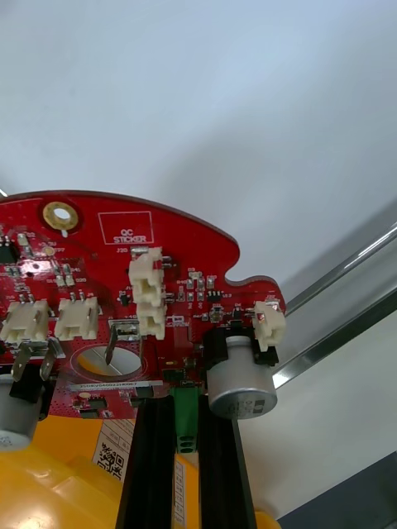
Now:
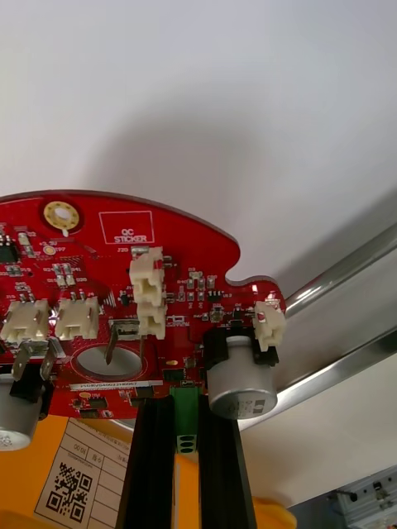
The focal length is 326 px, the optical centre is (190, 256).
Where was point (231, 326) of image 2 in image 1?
moved
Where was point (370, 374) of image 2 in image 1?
[334, 381]
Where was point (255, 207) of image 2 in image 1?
[253, 251]
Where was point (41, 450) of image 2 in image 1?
[88, 431]
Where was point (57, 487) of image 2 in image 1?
[101, 459]
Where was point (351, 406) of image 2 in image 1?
[322, 409]
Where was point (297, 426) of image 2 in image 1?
[281, 429]
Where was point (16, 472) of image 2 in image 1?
[75, 441]
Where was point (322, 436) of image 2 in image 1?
[302, 439]
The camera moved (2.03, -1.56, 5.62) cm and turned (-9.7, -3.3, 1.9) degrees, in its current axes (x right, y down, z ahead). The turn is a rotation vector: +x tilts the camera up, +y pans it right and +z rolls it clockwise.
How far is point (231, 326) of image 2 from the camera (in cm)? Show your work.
Same point in image 1: it moved, so can't triangulate
Depth by eye ≈ 9.2 cm
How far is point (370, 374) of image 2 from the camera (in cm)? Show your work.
Same point in image 1: (334, 381)
Lens distortion: small
Without the rotation = (334, 381) rotated by (9.7, 3.3, -1.9) degrees = (353, 319)
Parallax in y = 319 − 374 = -55 px
Pixels from centre = 319 − 256 = 63 px
Depth = (focal length × move down − pixels from centre × move ahead) ÷ parallax = (326 × (-1.56) − 63 × 5.62) ÷ (-55) = (-508.56 − 354.06) ÷ (-55) = -862.62 ÷ (-55) = 15.7 cm
